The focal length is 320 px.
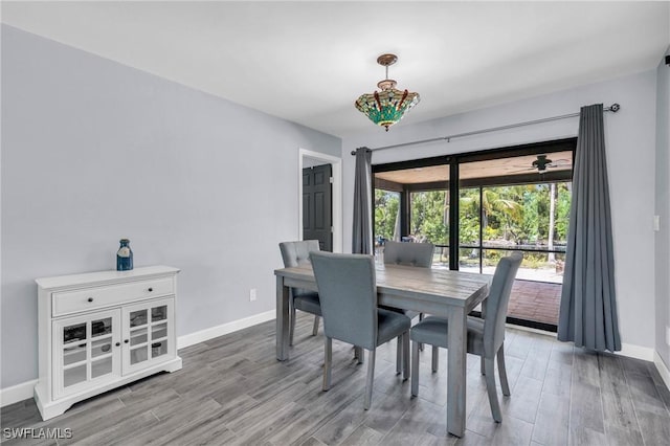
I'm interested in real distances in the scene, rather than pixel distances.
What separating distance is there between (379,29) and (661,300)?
304 centimetres

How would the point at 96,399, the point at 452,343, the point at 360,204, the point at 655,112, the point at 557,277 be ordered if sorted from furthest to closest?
the point at 360,204 → the point at 557,277 → the point at 655,112 → the point at 96,399 → the point at 452,343

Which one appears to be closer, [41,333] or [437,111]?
[41,333]

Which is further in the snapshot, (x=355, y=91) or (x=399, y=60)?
(x=355, y=91)

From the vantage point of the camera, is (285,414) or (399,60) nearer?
(285,414)

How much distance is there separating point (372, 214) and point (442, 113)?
1.68 metres

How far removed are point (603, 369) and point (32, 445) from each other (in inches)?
153

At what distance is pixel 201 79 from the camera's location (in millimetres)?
2859

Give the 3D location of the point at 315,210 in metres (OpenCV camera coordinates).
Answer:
(-0.31, -0.19, 5.04)

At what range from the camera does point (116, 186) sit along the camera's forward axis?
256 cm

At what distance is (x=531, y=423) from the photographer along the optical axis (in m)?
1.86

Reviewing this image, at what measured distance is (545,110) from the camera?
10.5 feet

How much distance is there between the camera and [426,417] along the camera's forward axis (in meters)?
1.93

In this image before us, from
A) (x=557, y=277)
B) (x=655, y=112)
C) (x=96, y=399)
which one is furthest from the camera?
(x=557, y=277)

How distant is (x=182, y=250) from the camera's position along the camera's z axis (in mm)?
2977

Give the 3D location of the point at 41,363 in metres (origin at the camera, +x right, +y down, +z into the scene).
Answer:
(-1.96, 0.94, 2.12)

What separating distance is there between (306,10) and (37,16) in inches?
66.6

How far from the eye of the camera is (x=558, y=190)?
3311 mm

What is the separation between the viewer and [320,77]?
2.82m

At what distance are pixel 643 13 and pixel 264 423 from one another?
3.39m

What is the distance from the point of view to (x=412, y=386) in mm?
2164

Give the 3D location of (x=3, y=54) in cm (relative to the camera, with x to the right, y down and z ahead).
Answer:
(-216, -109, 206)

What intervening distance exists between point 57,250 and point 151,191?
79 cm
